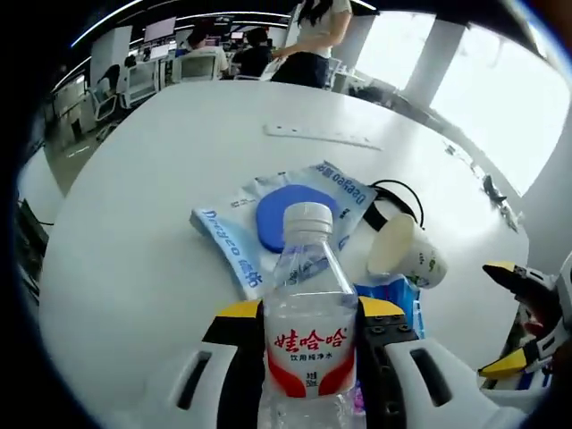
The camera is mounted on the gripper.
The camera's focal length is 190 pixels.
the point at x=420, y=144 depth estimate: 630mm
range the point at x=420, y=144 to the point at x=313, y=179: 645mm
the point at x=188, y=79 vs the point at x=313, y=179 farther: the point at x=188, y=79
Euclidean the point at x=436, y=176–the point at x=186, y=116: 704mm
